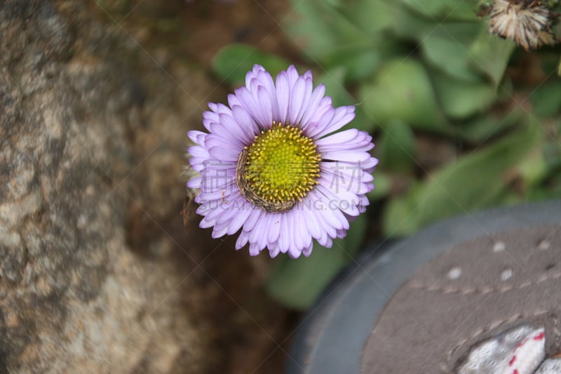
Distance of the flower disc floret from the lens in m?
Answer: 0.173
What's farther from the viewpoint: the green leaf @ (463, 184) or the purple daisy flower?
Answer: green leaf
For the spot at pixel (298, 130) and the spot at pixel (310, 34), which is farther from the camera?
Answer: spot at pixel (310, 34)
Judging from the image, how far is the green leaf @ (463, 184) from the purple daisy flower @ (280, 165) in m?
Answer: 0.050
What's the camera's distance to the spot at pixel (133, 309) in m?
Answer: 0.186
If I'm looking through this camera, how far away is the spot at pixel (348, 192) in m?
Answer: 0.164
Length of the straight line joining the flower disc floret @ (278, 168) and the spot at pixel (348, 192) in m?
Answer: 0.016
